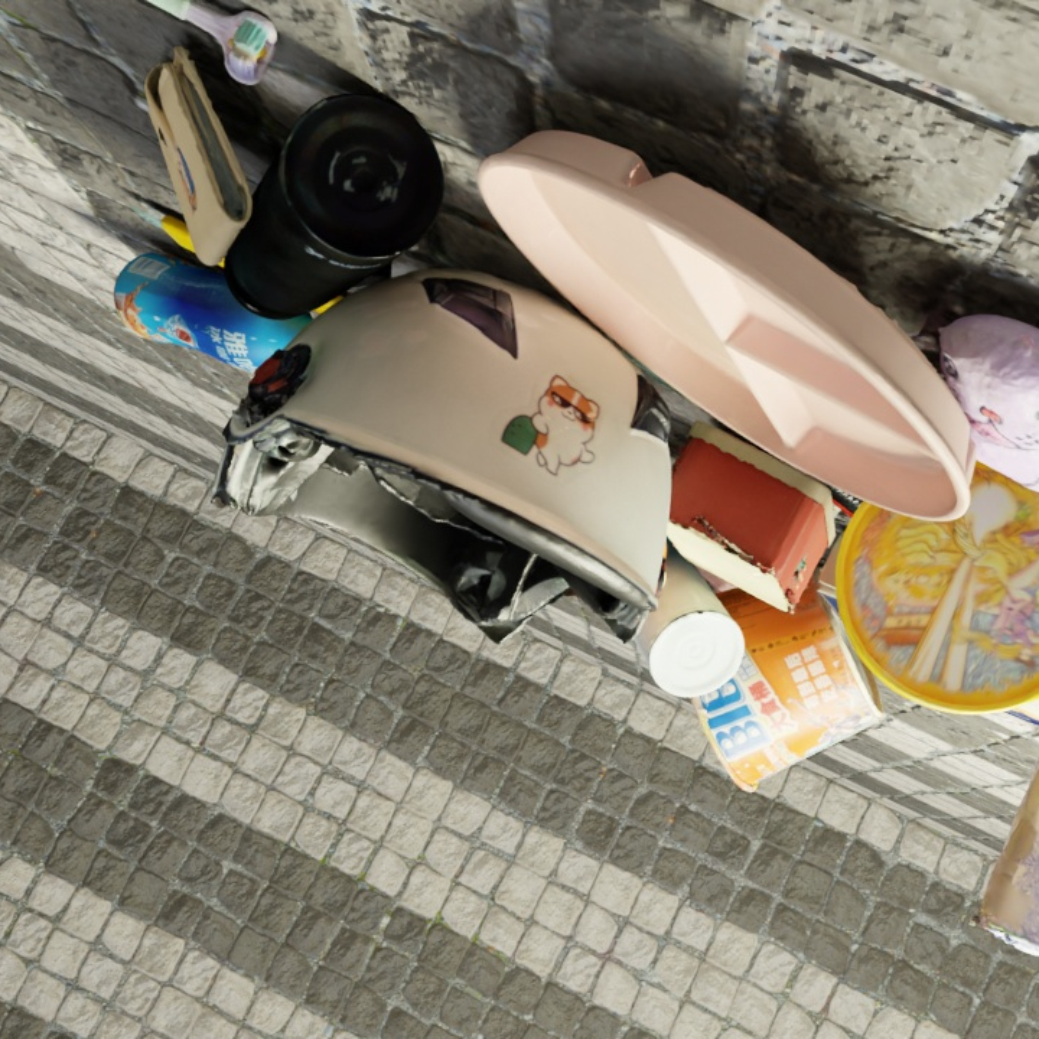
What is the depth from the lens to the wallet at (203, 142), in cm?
63.6
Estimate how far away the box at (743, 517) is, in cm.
77.5
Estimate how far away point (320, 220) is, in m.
0.62
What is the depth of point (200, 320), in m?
0.91
